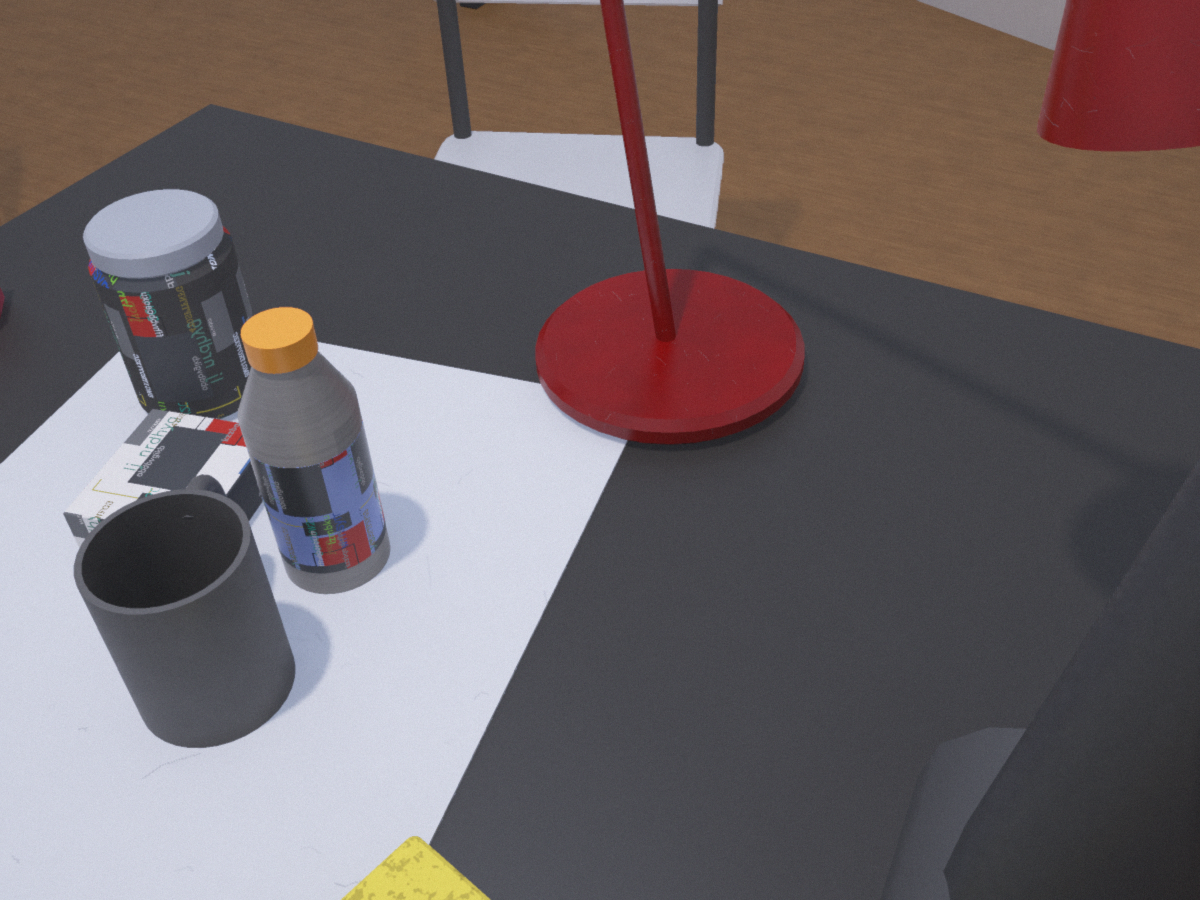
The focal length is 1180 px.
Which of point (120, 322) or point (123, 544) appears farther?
point (120, 322)

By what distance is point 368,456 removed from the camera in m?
0.549

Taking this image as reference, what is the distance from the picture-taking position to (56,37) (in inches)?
134.38

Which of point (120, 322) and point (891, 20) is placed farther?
point (891, 20)

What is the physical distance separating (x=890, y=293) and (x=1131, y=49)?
0.405 metres

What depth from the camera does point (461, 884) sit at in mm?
421

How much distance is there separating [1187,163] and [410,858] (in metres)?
2.705

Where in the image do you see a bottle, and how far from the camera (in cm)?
[310, 457], 51.6 cm

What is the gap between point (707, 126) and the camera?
1.778m

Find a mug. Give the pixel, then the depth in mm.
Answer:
(201, 640), 469 mm

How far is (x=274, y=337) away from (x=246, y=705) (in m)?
0.157

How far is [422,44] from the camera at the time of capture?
3.276 m

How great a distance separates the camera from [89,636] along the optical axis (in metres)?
0.559

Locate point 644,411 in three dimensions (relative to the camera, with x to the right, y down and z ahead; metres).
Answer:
(0.024, -0.021, 0.639)

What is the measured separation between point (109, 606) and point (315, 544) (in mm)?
112

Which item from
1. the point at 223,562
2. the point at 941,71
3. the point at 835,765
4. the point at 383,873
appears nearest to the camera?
the point at 383,873

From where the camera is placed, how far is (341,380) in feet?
1.719

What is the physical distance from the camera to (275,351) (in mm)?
490

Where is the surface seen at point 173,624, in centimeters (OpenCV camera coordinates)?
(-16.5, 6.8, 45.8)
